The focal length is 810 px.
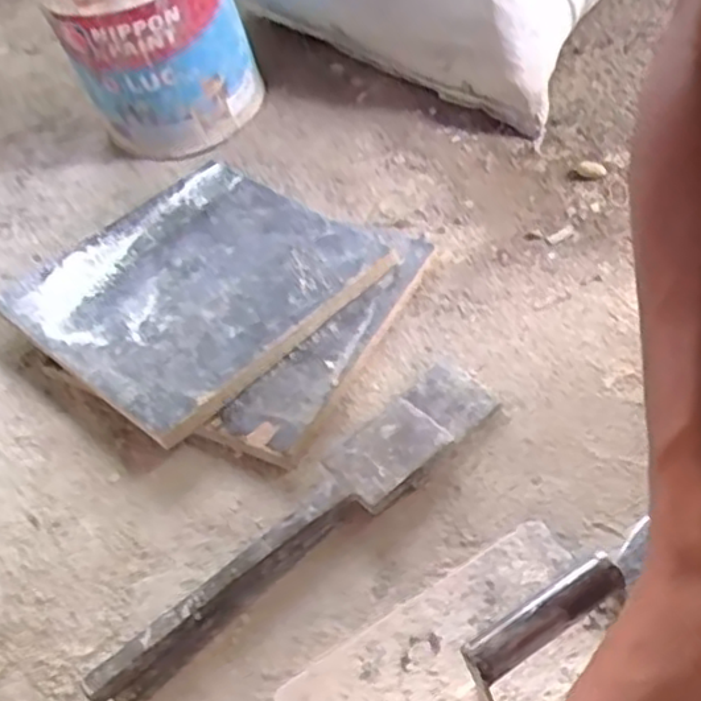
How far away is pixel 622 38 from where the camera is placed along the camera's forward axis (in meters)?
0.890

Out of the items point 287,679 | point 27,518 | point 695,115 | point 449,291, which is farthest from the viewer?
point 449,291

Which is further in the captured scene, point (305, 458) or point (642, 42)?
point (642, 42)

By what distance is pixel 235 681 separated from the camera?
0.502 metres

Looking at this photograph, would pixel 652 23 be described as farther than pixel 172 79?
Yes

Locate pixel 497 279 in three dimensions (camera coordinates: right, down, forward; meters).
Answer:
(0.127, -0.061, 0.690)

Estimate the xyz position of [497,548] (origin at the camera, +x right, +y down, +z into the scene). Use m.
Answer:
(0.098, 0.132, 0.523)

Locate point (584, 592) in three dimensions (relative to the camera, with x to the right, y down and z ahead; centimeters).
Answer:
(12.9, 13.4, 42.7)

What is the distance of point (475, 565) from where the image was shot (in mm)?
518

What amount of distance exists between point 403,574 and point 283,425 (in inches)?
5.67

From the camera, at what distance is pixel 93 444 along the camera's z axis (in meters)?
0.634

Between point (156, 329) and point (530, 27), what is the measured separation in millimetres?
445

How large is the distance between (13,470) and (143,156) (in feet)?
1.236

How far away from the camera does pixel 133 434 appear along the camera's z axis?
0.638 metres

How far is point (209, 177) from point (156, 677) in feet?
1.507

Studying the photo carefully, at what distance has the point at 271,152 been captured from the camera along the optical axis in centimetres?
86.0

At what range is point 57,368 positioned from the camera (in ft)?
2.239

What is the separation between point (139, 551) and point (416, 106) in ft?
1.748

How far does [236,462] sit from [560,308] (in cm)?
28.6

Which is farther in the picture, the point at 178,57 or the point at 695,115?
the point at 178,57

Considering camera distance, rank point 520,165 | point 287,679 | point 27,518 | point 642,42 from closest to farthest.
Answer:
point 287,679 → point 27,518 → point 520,165 → point 642,42

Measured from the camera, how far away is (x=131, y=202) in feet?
2.764

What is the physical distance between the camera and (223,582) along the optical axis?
20.35 inches
